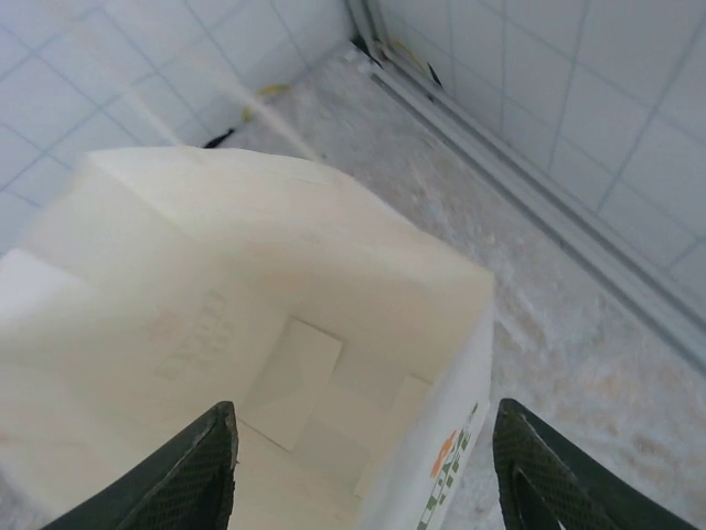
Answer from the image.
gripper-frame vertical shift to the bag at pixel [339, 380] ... 0.20 m down
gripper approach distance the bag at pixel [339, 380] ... 0.24 m
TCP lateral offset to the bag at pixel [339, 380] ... 0.02 m left
